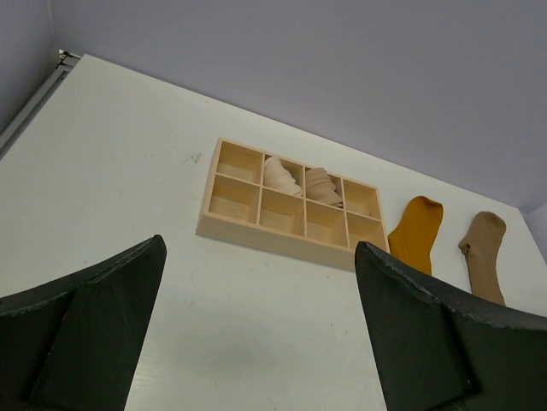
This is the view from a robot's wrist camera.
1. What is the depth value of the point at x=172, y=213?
49.9 centimetres
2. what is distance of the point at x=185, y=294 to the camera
43.8 centimetres
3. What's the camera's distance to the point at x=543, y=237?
85.5 centimetres
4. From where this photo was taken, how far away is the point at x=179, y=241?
47.8 centimetres
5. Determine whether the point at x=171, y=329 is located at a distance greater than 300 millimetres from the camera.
yes
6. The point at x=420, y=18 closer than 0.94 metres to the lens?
yes
